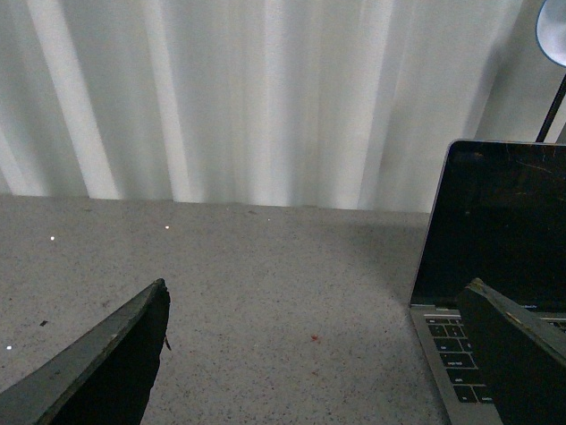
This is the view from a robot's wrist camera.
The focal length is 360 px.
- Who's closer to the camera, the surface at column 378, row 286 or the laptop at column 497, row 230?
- Closer: the laptop at column 497, row 230
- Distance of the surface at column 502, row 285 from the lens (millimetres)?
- Roughly 412mm.
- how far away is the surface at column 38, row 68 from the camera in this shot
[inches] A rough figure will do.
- Close to 22in.
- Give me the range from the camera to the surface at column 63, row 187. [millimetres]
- Roughly 688mm from the viewpoint.
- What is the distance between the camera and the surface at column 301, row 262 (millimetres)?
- 510mm.
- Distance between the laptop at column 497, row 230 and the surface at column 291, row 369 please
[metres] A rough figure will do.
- About 0.26m, straight-line.
